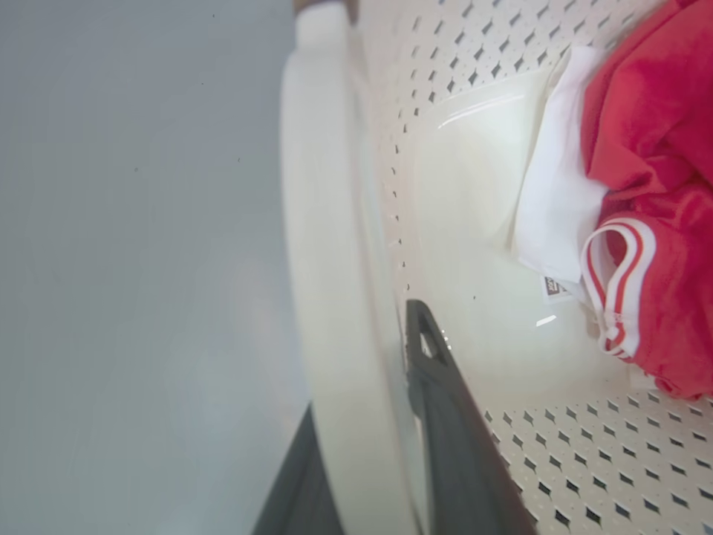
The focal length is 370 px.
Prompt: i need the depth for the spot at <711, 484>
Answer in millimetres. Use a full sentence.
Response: Along the camera's viewing axis, the spot at <711, 484> is 133 mm out.

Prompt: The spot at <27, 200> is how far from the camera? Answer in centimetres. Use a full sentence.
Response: From the lens, the spot at <27, 200> is about 21.2 cm away.

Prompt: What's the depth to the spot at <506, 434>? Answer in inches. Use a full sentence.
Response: In this image, the depth of the spot at <506, 434> is roughly 7.0 in.

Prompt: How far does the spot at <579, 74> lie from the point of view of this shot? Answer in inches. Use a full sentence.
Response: Looking through the camera, the spot at <579, 74> is about 6.6 in away.

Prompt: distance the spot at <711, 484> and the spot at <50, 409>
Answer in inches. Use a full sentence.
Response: The straight-line distance between the spot at <711, 484> and the spot at <50, 409> is 13.6 in.

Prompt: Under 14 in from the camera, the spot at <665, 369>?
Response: Yes

